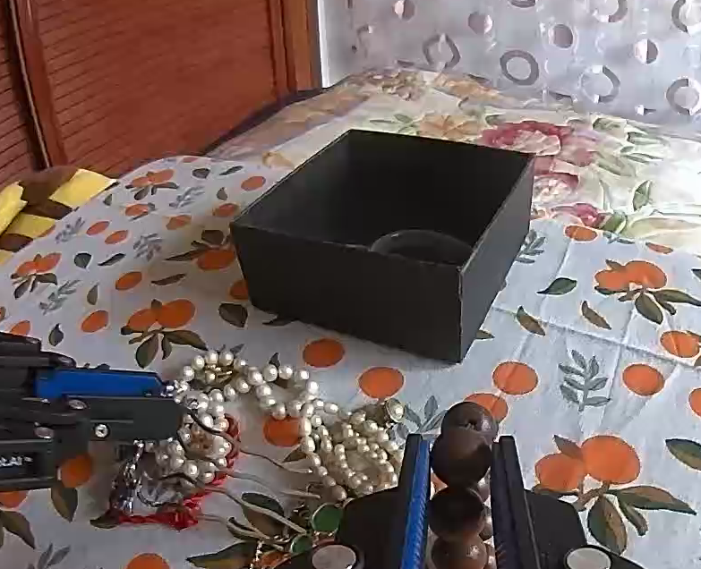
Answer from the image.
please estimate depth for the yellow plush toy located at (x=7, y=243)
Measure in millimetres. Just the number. 602
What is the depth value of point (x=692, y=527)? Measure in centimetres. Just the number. 16.6
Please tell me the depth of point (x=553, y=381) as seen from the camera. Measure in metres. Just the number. 0.239
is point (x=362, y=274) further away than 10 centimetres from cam yes
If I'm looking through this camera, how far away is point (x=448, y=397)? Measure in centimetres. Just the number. 24.2
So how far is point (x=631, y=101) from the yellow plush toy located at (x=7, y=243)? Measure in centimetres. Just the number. 199.6
